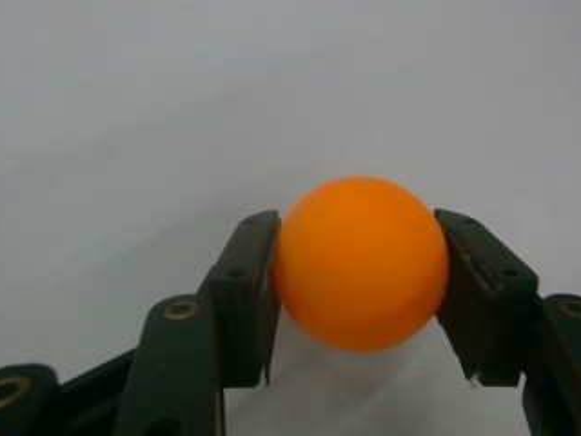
**Is point <97, 229> less than 10 inches out from the lens? Return a boolean.**
True

**what is distance of point <235, 37> to the camera
Reply in plain English.**
As far as I can tell, point <235, 37> is 7.2 inches from the camera.

**Estimate how far from the lens point <500, 327> is. Reply in plain English.**
Point <500, 327> sits 2.4 inches from the camera.

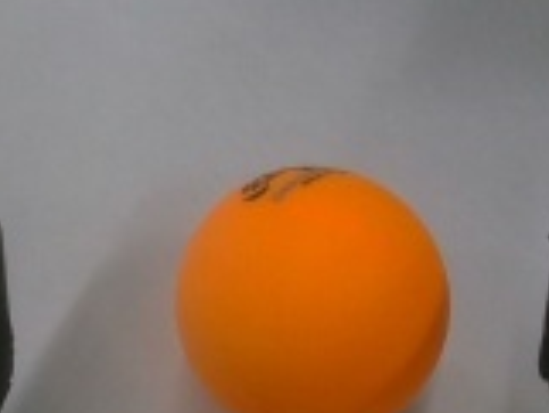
**Is point <189, 172> less than 10 inches out from the lens? Return a boolean.**
True

**what is distance of point <335, 353> to the camera
Reply in plain English.**
As far as I can tell, point <335, 353> is 3.8 inches from the camera.

**Estimate how far from the lens point <301, 343> is. Reply in plain English.**
Point <301, 343> sits 3.8 inches from the camera.

